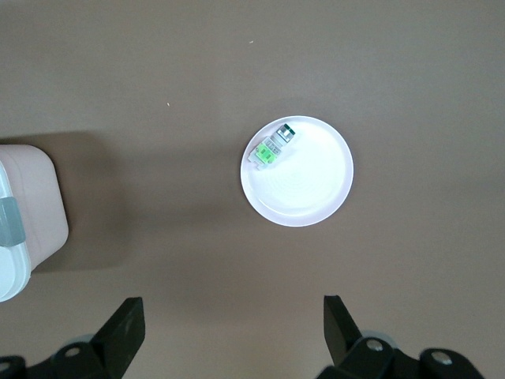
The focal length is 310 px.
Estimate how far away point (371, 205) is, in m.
0.52
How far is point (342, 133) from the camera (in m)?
0.50
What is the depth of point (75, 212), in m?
0.55
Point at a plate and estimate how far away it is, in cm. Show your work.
Position in the image: (298, 191)
Opposite edges: (241, 171), (353, 171)
Size in pixels = 353 - 241 = 112 px
Real size ≈ 18.4 cm
Depth = focal length · real size / size in pixels = 310 · 18.4 / 112 = 50.9 cm
